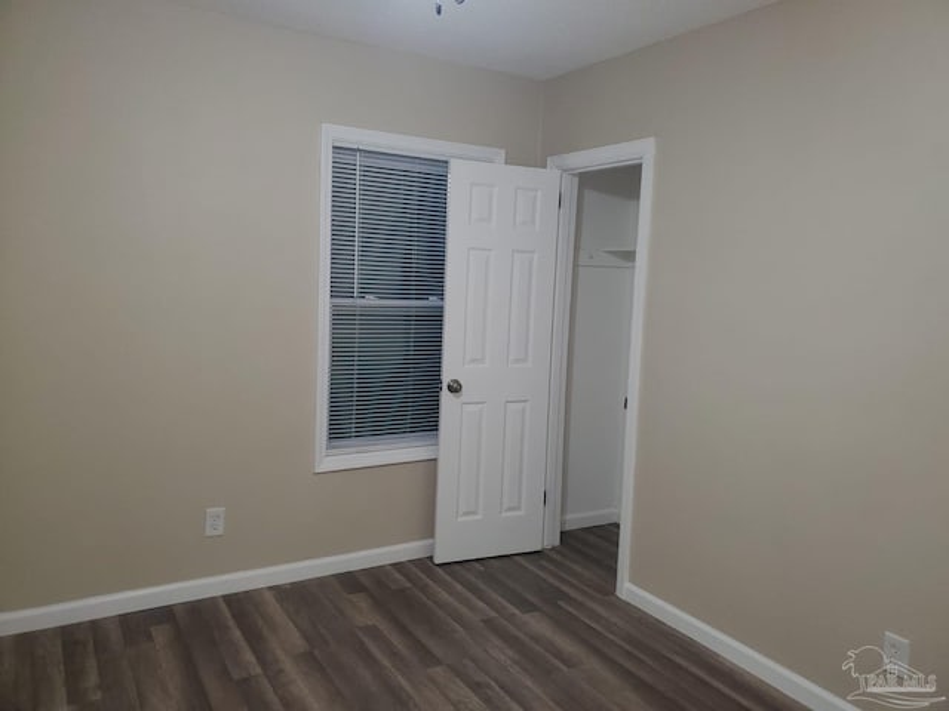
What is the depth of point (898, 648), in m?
2.318
